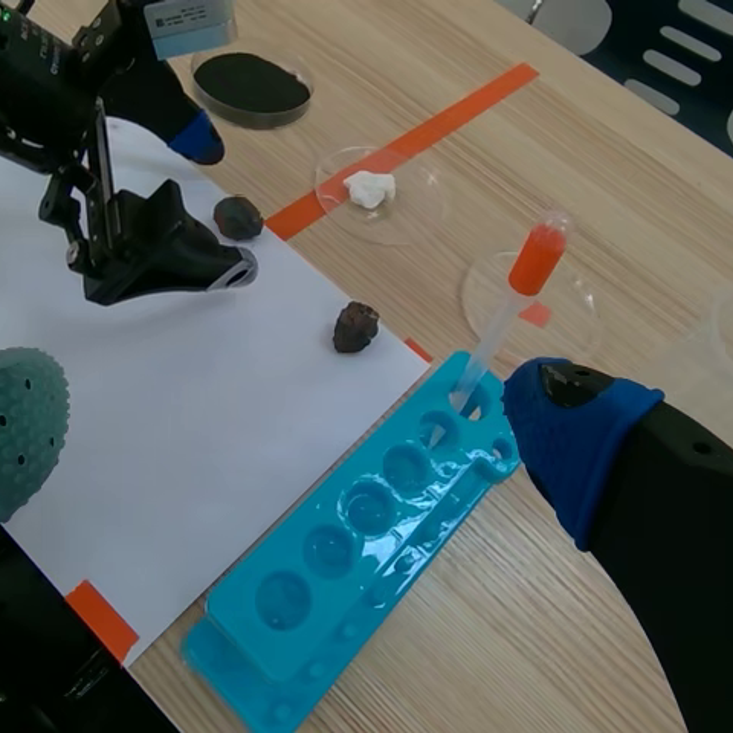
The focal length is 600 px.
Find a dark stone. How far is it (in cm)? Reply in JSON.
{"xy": [356, 327], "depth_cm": 32.2}
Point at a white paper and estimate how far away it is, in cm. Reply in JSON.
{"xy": [217, 400], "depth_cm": 30.4}
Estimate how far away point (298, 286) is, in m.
0.352
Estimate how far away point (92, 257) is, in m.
0.255
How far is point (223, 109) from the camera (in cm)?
40.8
